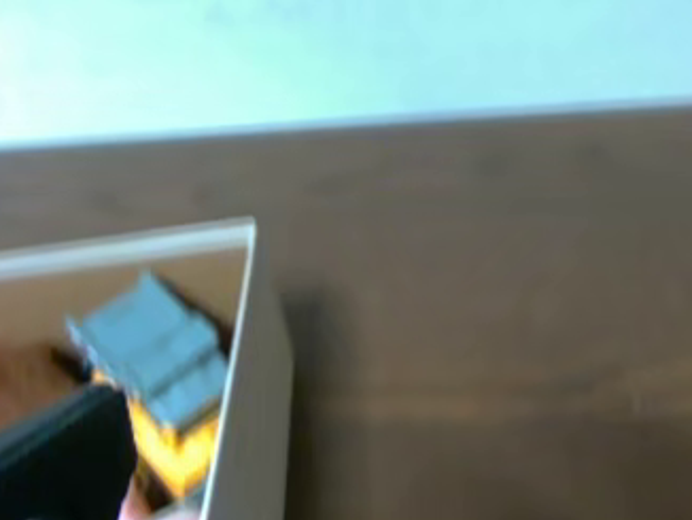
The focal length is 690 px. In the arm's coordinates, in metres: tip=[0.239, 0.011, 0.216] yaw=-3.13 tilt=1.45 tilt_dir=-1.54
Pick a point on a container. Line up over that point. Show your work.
Container: pixel (249, 391)
Spot straight below the gripper: below the image
Error right in the image ≈ -0.104 m
Error up in the image ≈ 0.144 m
Image right, in the arm's axes = (cos(yaw), sin(yaw)) = (cos(-3.13), sin(-3.13)) = (-1.000, -0.012)
Image up, in the arm's axes = (-sin(yaw), cos(yaw)) = (0.012, -1.000)
Move = error right × image right + error up × image up = -0.104 × (-1.000, -0.012) + 0.144 × (0.012, -1.000) = (0.106, -0.143) m
New position = tip + move = (0.239, 0.011) + (0.106, -0.143) = (0.345, -0.132) m
Length of the move = √(0.106² + (-0.143)²) = 0.178 m
Already lined up (within 0.02 m)? 0.178 ≥ 0.02, so no
